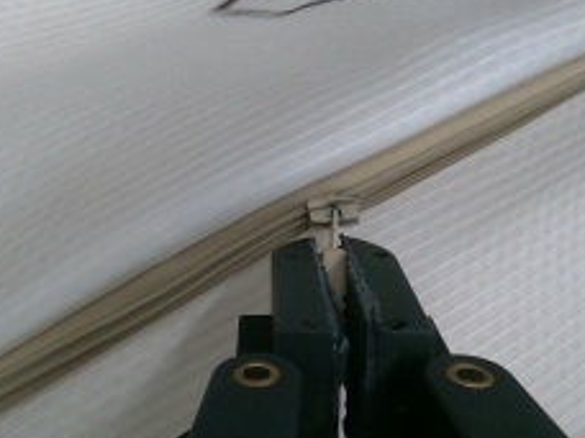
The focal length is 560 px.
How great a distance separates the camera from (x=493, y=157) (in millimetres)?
129

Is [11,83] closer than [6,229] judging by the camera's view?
No

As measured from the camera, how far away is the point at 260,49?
15.5cm

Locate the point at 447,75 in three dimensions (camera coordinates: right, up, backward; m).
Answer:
(0.032, 0.030, -0.119)

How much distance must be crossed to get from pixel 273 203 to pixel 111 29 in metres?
0.095

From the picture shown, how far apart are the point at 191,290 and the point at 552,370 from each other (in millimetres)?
78

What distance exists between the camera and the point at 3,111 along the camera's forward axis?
0.138 meters

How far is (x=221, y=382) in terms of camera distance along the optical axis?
0.067 m

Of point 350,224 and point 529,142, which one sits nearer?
point 350,224

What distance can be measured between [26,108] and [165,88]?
3.5 cm

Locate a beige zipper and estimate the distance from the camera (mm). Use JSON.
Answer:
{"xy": [160, 272], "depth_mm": 102}

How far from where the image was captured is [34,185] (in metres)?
0.118

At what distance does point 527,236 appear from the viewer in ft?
0.423

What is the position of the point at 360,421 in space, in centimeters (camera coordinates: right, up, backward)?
(0.9, -2.8, -7.7)

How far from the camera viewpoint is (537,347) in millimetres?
119

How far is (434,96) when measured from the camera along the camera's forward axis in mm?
117

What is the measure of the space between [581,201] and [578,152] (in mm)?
12

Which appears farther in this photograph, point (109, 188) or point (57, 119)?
point (57, 119)
